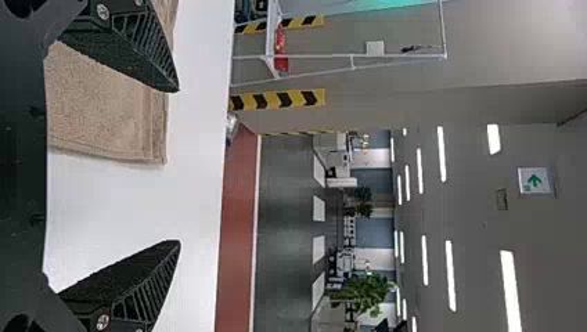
<question>Looking at this photo, what's the depth of point 479,79?
[A] 1.94m
[B] 0.96m</question>
<answer>A</answer>
<question>Looking at this photo, would you say point 233,125 is nearer to the camera than point 280,253?
[A] Yes
[B] No</question>
<answer>A</answer>
<question>What depth would a depth sensor at the camera report for point 438,281?
[A] 6.54m
[B] 4.42m
[C] 9.69m</question>
<answer>A</answer>
<question>point 334,210 or point 550,291 nearer to camera
[A] point 550,291
[B] point 334,210</question>
<answer>A</answer>
<question>How much distance separates the camera from point 291,259?
[A] 4.52m
[B] 8.01m</question>
<answer>A</answer>
<question>How far is point 233,125 located from point 280,253?
[A] 2.32m
[B] 1.08m</question>
<answer>A</answer>
